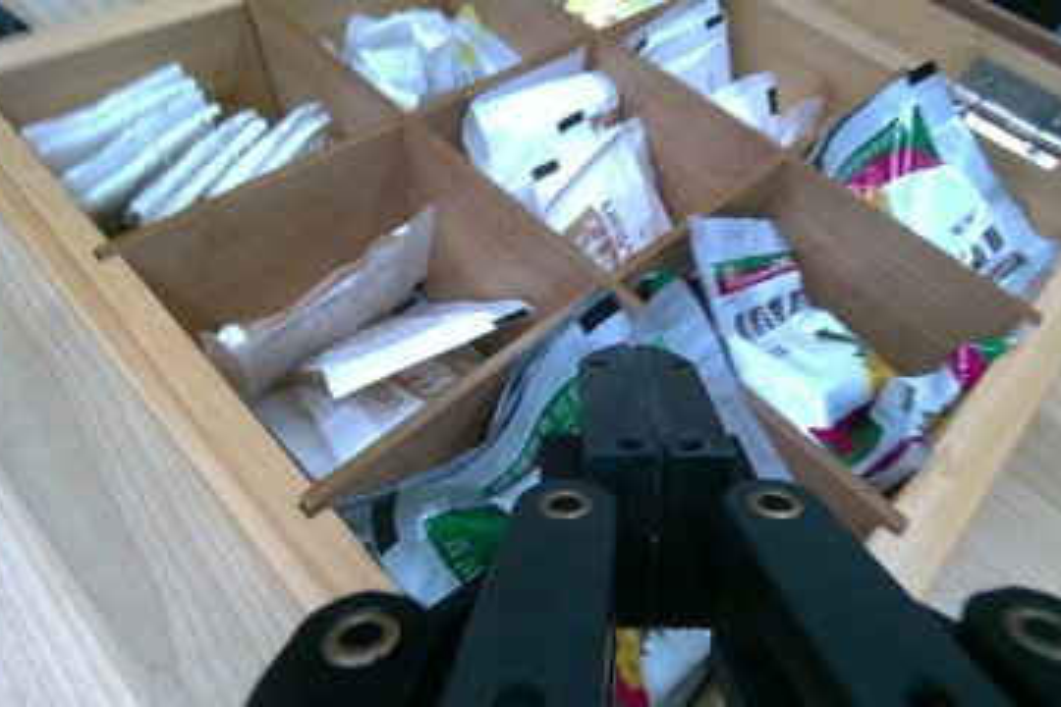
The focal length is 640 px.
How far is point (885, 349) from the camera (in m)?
0.174
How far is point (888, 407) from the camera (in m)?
0.131
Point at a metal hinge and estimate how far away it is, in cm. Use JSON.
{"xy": [1012, 110], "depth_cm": 19.4}
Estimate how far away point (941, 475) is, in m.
0.119
